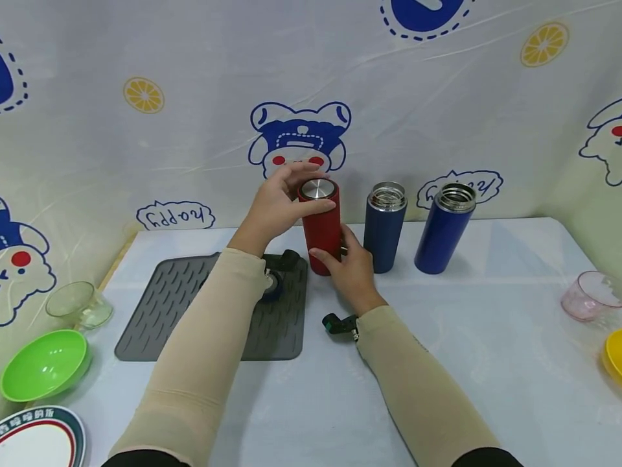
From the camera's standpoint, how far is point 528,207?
65.6 cm

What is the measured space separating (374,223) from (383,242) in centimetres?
4.6

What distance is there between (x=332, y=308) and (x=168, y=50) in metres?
0.532

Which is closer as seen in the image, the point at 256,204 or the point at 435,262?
the point at 256,204

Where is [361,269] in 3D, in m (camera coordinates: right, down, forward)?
(0.085, 0.067, 0.499)

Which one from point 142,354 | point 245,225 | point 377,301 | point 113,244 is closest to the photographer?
point 245,225

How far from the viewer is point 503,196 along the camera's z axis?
63.3 centimetres

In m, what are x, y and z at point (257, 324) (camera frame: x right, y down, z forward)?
(-0.096, 0.180, 0.548)

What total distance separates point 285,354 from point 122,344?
0.933 feet

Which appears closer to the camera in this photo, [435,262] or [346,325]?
[346,325]

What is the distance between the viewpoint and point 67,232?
1.995 feet

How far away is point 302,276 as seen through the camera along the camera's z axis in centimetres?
61.2

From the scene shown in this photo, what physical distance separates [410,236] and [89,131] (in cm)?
63.5

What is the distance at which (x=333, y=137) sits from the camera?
22.13 inches

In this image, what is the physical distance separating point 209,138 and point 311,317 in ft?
1.325

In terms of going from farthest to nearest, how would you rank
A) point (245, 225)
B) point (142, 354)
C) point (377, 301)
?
point (142, 354) → point (377, 301) → point (245, 225)

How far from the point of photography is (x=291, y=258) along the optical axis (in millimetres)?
467

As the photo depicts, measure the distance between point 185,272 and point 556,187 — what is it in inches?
31.99

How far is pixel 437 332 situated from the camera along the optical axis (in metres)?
0.507

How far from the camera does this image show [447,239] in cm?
52.1

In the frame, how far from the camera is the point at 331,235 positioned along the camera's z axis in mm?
531

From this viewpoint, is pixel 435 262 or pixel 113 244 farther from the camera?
pixel 113 244

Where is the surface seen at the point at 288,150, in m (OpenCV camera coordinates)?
(-0.042, -0.175, 0.580)
